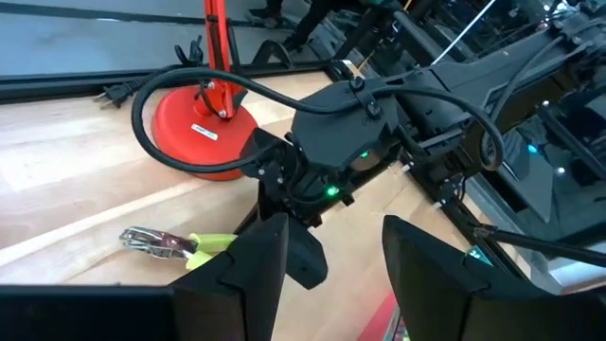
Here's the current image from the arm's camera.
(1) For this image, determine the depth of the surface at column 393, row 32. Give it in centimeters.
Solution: Roughly 103.6 centimeters.
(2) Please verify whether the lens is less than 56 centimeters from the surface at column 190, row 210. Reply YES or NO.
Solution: YES
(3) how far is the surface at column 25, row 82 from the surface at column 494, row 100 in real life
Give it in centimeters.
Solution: 46.7 centimeters or so.
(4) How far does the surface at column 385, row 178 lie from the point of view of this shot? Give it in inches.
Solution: The camera is 25.2 inches from the surface at column 385, row 178.
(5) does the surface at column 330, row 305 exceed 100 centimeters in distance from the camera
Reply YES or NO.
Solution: NO
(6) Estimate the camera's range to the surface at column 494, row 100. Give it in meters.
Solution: 0.287 meters, roughly.
